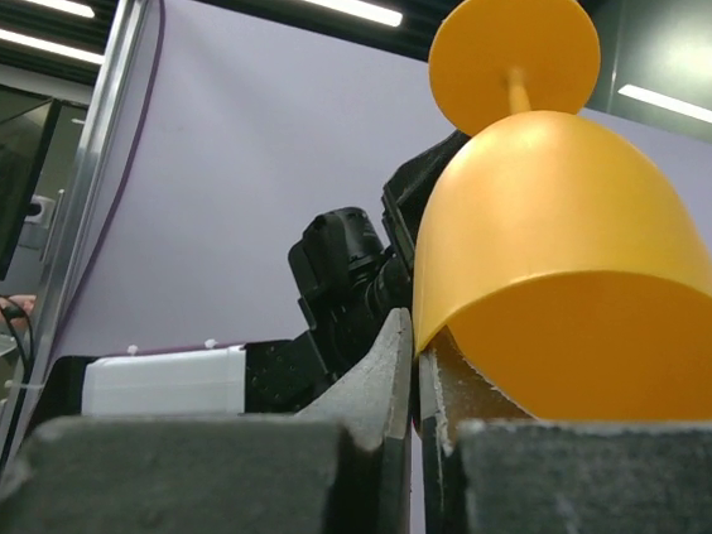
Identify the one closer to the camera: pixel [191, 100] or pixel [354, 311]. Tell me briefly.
I'd say pixel [354, 311].
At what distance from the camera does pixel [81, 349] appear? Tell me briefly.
About 31.2 inches.
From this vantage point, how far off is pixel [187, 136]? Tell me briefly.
Roughly 32.7 inches.
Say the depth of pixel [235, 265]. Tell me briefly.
32.1 inches, roughly.
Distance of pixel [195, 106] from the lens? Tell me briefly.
It's 32.9 inches away.
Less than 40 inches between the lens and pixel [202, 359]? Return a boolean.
True
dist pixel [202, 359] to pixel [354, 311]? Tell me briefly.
Close to 5.4 inches.
